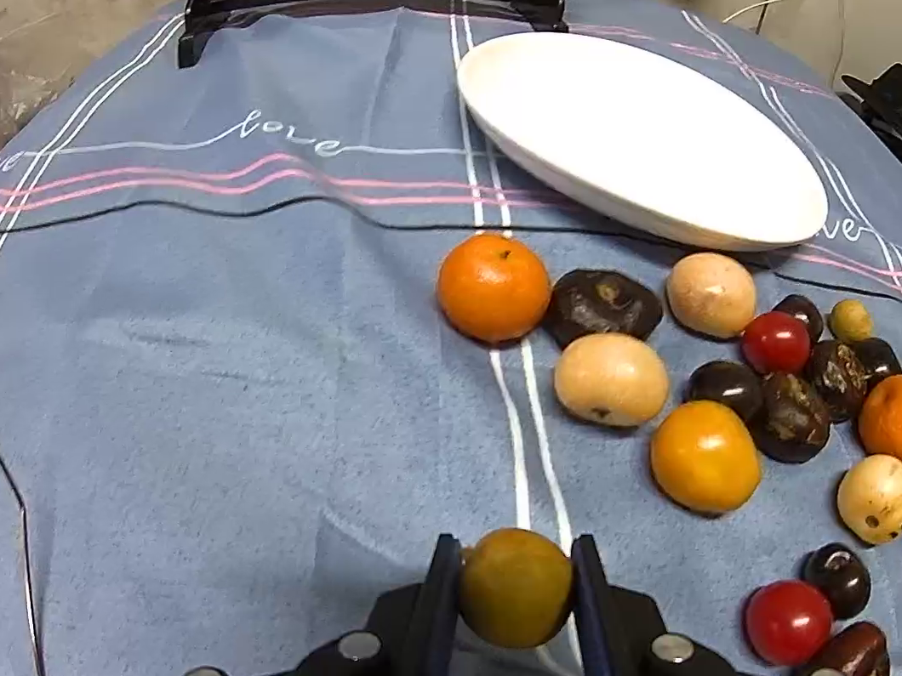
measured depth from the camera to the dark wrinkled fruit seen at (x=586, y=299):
20.6 cm
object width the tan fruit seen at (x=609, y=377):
4.2 cm
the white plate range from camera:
32.0 cm
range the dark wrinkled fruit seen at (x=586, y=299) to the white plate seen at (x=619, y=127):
19.7 cm
